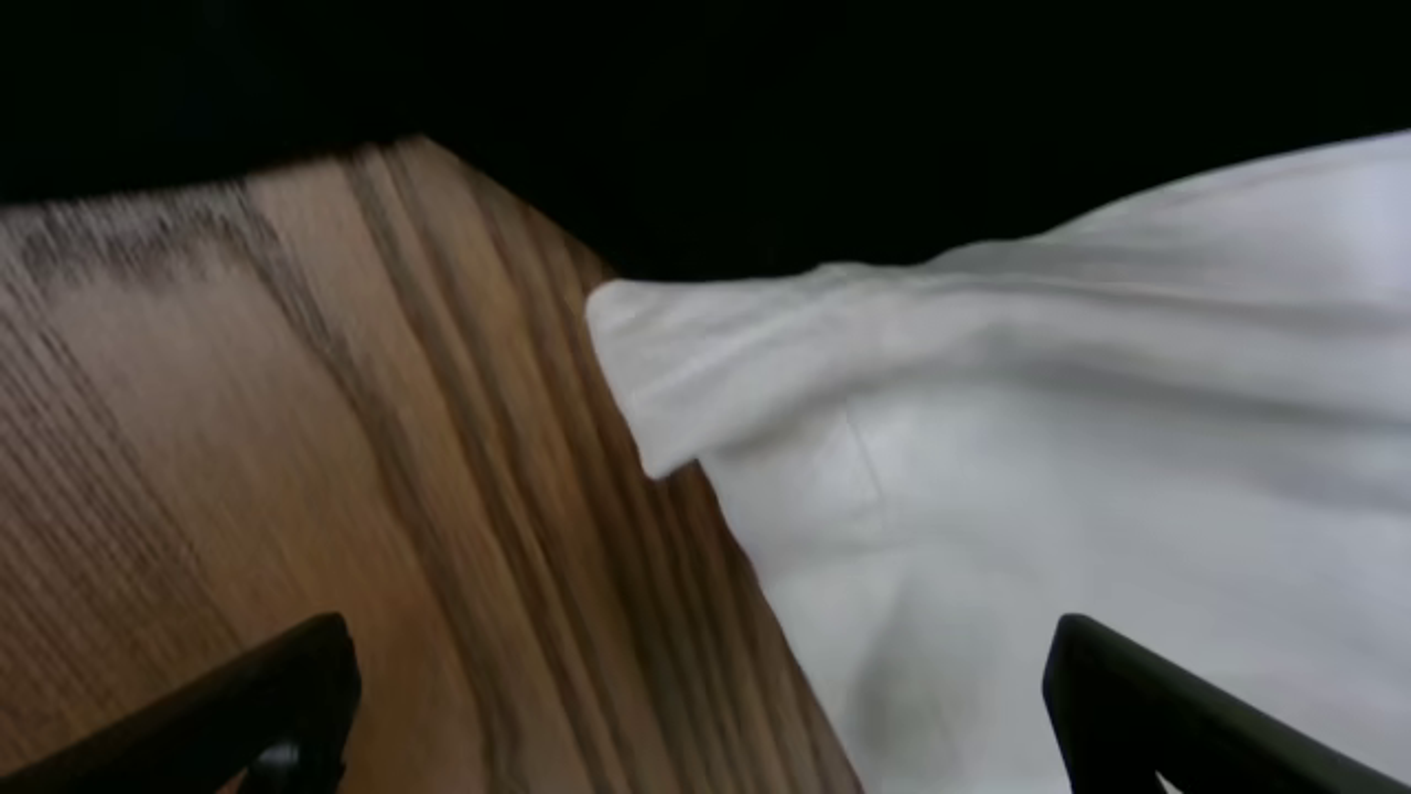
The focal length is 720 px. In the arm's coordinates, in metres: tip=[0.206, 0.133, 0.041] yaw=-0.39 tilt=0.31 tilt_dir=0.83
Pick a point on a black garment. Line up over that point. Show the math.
Black garment: pixel (746, 140)
Going straight down, the gripper lands at: (672, 514)
Error right in the image ~ 0.013 m
Error up in the image ~ 0.076 m
Image right, in the arm's axes = (cos(yaw), sin(yaw)) = (cos(-0.39), sin(-0.39)) = (0.925, -0.380)
Image up, in the arm's axes = (-sin(yaw), cos(yaw)) = (0.380, 0.925)
Move = error right * image right + error up * image up = 0.013 * (0.925, -0.380) + 0.076 * (0.380, 0.925) = (0.041, 0.065) m
Goal = tip + move = (0.206, 0.133) + (0.041, 0.065) = (0.247, 0.198) m
Distance to move = sqrt(0.041**2 + 0.065**2) = 0.077 m
Already lined up (within 0.02 m)? 0.077 >= 0.02, so no
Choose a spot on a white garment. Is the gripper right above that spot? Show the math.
White garment: pixel (1026, 431)
Going straight down, the gripper lands at: (672, 514)
Error right in the image ~ 0.077 m
Error up in the image ~ 0.017 m
Image right, in the arm's axes = (cos(yaw), sin(yaw)) = (cos(-0.39), sin(-0.39)) = (0.925, -0.380)
Image up, in the arm's axes = (-sin(yaw), cos(yaw)) = (0.380, 0.925)
Move = error right * image right + error up * image up = 0.077 * (0.925, -0.380) + 0.017 * (0.380, 0.925) = (0.078, -0.014) m
Goal = tip + move = (0.206, 0.133) + (0.078, -0.014) = (0.284, 0.119) m
Distance to move = sqrt(0.078**2 + (-0.014)**2) = 0.079 m
Lined up (within 0.02 m)? 0.079 >= 0.02, so no
